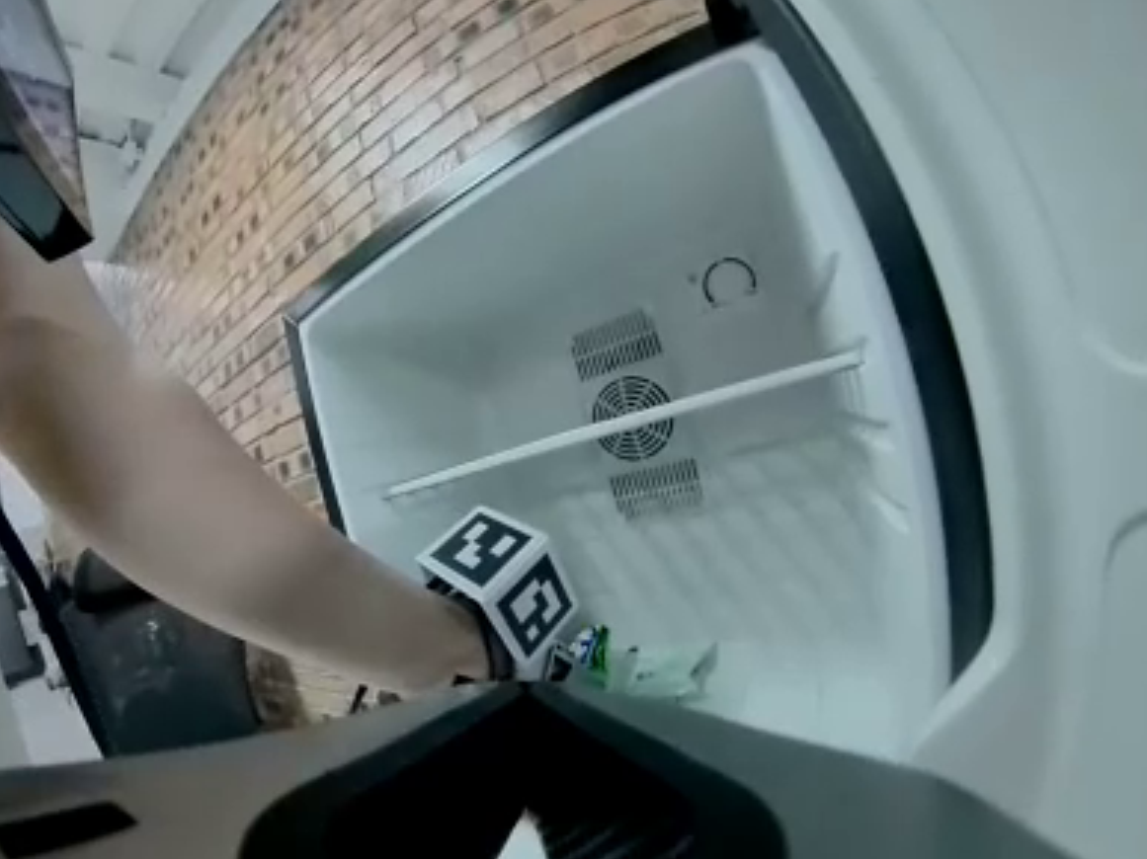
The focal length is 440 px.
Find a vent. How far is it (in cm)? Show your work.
Position in the image: (623, 342)
Endpoints: (575, 360), (656, 329)
Size in the image = √((656 - 575)² + (360 - 329)²) = 87 px
Actual size ≈ 8.3 cm
Distance = focal length · actual size / size in the image = 440 · 8.3 / 87 = 42.0 cm
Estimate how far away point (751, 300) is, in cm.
34.4
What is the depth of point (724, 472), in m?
0.376
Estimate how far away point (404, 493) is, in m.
0.384
